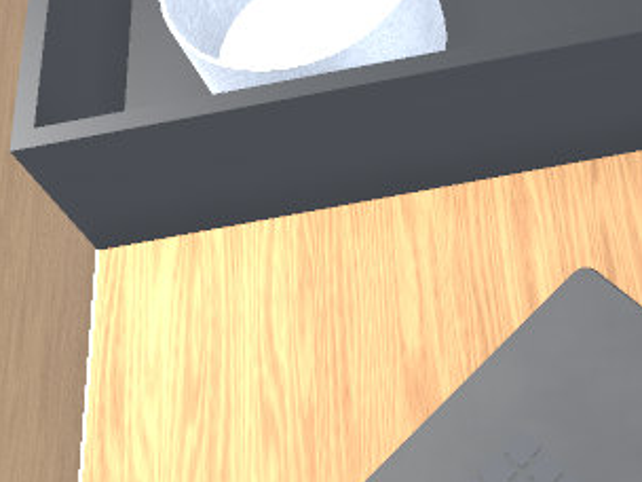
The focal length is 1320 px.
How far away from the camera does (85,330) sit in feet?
5.582

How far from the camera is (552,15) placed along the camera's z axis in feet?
2.885

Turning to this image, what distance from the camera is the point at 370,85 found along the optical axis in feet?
2.451

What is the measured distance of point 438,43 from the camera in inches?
34.31

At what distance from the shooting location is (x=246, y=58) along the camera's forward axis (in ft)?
3.053
